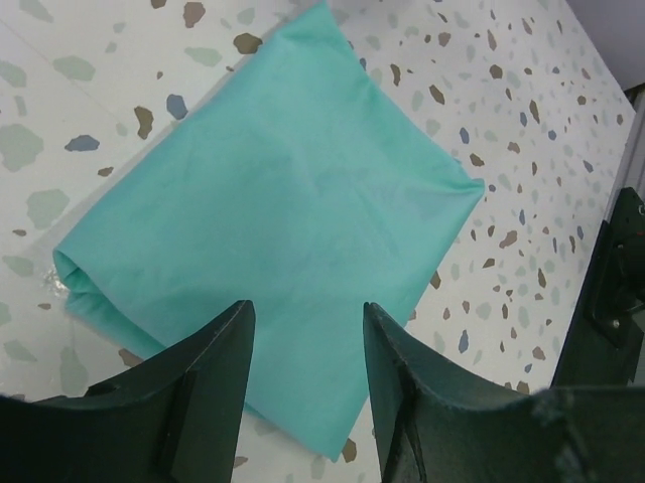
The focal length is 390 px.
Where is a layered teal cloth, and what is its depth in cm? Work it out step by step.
Location: (298, 198)
Edge pixels: (163, 142), (425, 285)
Size in the image = sqrt((425 - 163)**2 + (285 - 142)**2) = 298 px
Actual size ~ 19.6 cm
Depth = focal length * actual size / size in the image = 390 * 19.6 / 298 = 25.7 cm
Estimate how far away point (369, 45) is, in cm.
32.0
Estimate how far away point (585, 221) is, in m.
0.449
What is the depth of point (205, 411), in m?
0.086
